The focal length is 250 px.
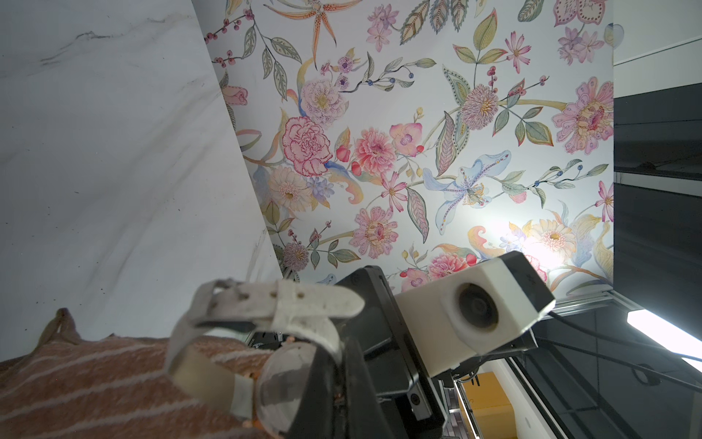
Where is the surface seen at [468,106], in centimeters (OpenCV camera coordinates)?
(31.0, -26.0, 63.4)

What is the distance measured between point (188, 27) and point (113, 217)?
0.429 meters

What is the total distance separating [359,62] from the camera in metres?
0.623

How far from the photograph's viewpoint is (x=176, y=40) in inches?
18.24

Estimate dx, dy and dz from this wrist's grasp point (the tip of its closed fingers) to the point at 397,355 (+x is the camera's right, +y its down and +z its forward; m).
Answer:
(0.028, 0.024, 0.044)

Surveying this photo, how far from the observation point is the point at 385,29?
23.78 inches

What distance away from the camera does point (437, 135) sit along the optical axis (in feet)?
2.147

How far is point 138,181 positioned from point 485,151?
2.411 feet

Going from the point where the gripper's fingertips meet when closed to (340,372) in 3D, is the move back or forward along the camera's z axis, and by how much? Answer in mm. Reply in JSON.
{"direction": "back", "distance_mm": 19}

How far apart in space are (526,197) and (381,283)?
69.9 cm

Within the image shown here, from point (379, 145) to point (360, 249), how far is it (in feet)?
0.943

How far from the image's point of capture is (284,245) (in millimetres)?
750

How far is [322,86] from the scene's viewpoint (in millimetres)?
640

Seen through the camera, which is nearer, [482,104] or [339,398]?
[339,398]

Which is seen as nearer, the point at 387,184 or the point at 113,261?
the point at 113,261

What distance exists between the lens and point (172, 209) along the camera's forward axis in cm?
37.0

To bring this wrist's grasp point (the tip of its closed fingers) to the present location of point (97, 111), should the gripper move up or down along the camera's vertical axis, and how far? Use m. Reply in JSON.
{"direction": "up", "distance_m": 0.165}

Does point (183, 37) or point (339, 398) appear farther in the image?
point (183, 37)

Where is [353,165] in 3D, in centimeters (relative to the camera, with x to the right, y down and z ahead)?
(1.6, -12.8, 68.3)

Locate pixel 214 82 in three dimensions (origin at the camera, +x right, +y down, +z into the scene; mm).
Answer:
(-304, -281, 560)

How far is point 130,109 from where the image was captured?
0.337m

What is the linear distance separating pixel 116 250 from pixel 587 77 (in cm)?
97.7

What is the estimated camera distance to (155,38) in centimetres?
41.1

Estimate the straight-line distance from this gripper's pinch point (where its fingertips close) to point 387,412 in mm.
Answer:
84

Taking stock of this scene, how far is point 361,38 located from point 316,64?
125 millimetres

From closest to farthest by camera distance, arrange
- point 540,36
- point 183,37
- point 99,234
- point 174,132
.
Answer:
1. point 99,234
2. point 174,132
3. point 183,37
4. point 540,36

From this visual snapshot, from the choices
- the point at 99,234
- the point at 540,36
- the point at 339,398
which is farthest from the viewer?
the point at 540,36
